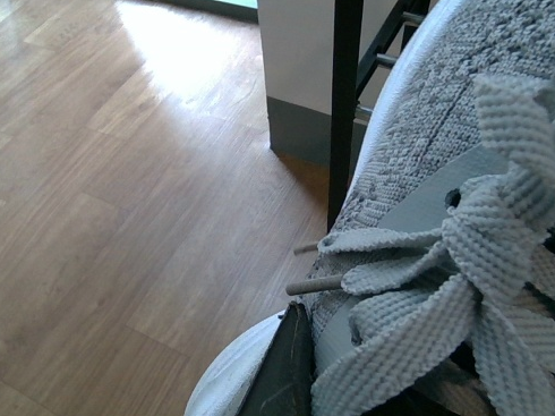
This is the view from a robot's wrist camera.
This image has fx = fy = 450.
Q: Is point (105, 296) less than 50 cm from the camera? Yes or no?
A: no
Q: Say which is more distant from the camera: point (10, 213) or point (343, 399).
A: point (10, 213)
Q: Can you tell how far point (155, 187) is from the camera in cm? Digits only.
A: 86.6
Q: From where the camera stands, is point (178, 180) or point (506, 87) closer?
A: point (506, 87)
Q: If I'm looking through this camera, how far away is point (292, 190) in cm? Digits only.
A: 83.0
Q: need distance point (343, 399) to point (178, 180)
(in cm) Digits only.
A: 83.2
